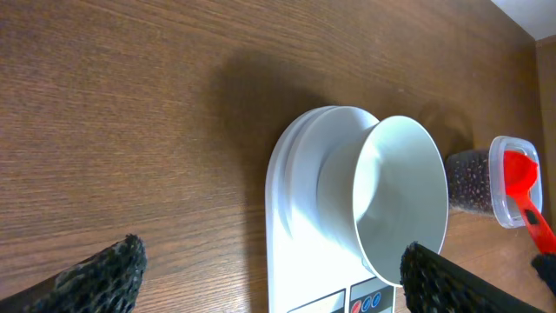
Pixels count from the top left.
In the frame, the scale seen at (321, 281) relative to the orange-red scoop seen at (519, 168) is on the left.
The depth of the orange-red scoop seen at (519, 168) relative to the scale seen at (321, 281), from the camera's perspective: farther.
Vertical direction in the photo, the scale seen at (321, 281) to the orange-red scoop seen at (519, 168): up.
